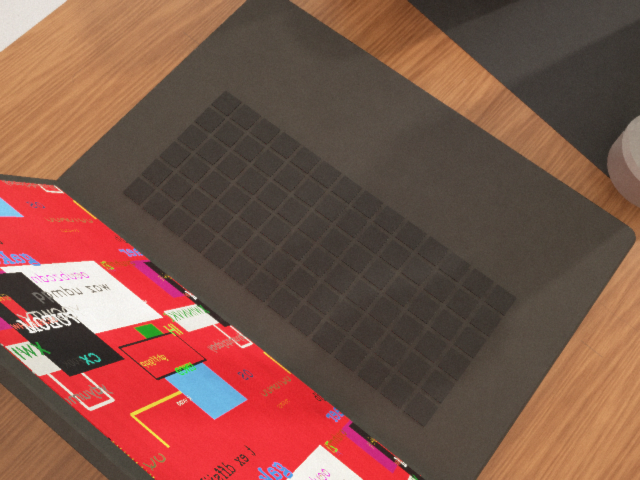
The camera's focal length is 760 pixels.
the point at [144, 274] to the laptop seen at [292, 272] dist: 10.1 cm
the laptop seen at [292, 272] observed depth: 52.0 cm
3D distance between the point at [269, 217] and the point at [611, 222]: 24.6 cm
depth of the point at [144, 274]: 48.0 cm
